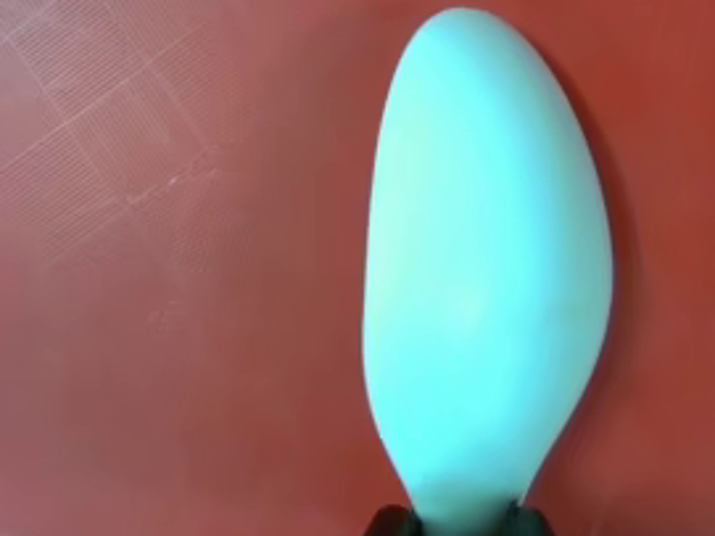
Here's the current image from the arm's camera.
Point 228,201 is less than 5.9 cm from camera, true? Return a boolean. False
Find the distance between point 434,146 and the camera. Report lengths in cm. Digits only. 9.3
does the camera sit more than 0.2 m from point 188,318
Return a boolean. False
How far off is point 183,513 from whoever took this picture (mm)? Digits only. 111
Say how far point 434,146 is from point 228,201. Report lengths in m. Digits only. 0.027
